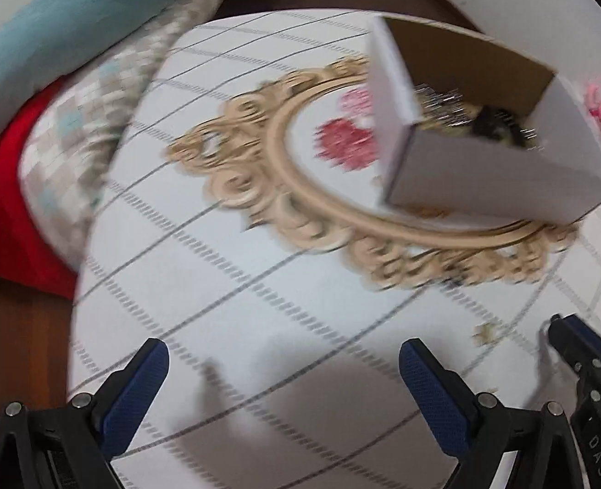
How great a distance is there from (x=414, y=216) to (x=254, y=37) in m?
0.254

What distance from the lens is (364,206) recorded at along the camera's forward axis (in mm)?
167

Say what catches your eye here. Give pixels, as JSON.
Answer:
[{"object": "teal pillow", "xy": [41, 38]}]

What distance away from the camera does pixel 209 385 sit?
0.136 m

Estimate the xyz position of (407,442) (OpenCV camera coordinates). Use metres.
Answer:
(0.061, 0.107, 0.119)

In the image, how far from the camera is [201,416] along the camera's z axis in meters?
0.130

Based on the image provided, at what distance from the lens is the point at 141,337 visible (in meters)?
0.147

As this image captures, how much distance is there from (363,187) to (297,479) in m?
0.178

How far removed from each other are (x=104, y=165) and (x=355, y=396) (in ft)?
0.966

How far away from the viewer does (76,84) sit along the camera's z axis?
20.8cm

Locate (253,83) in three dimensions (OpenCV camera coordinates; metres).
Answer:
(-0.038, -0.140, 0.214)

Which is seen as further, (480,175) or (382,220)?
(382,220)

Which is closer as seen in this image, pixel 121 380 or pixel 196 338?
pixel 121 380

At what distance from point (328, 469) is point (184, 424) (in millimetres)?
86

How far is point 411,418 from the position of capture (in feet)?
0.407

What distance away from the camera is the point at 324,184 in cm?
17.4

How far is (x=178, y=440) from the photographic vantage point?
0.124m
